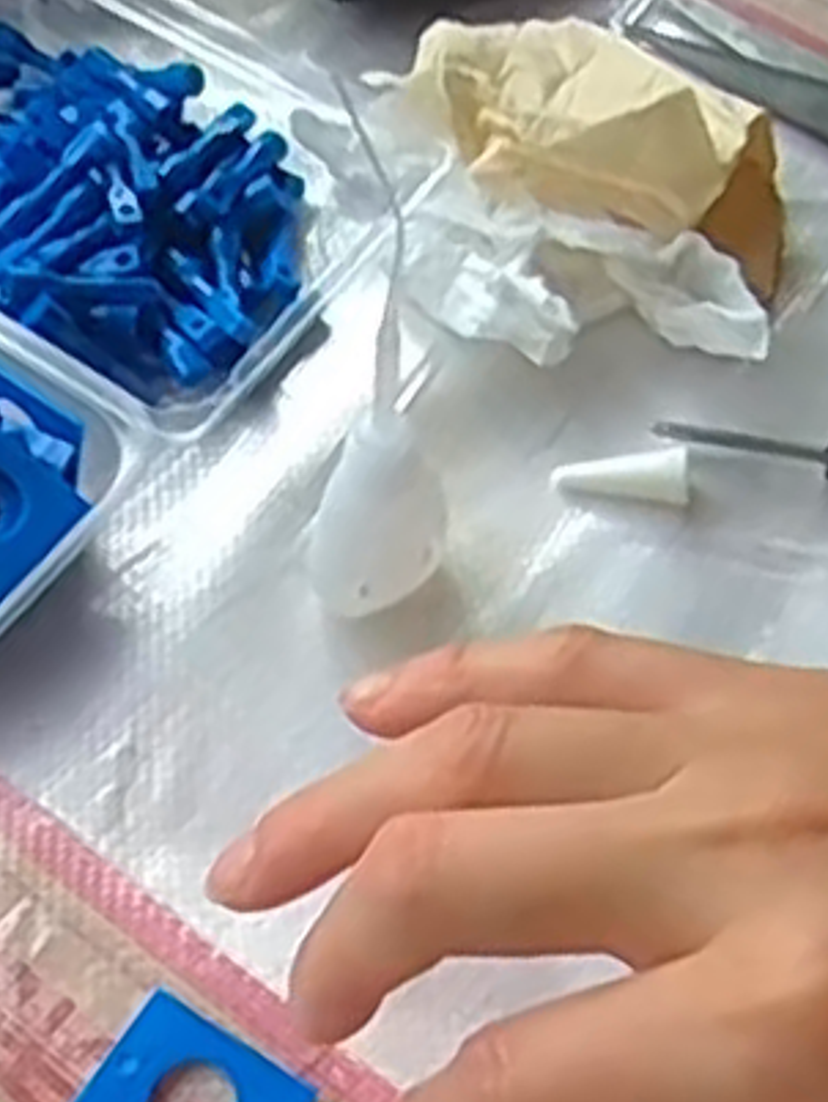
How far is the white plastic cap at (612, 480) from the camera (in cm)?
41.2
